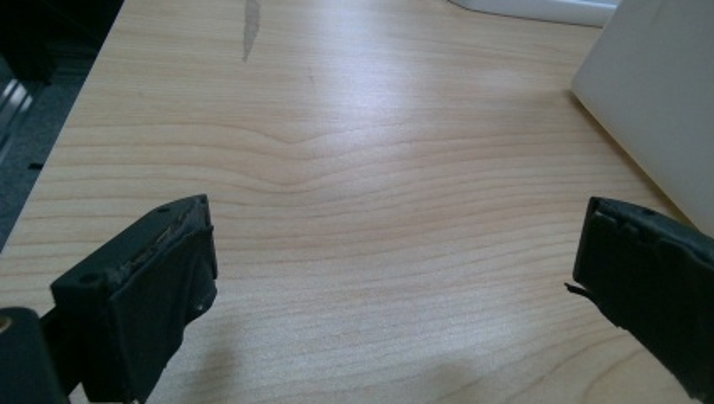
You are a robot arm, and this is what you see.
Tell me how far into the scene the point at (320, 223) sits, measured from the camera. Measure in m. 0.127
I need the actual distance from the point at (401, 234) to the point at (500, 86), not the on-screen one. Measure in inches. 5.3
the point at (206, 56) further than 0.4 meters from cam no
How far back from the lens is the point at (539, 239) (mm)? 141
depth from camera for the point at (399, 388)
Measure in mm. 97
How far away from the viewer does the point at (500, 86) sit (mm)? 213
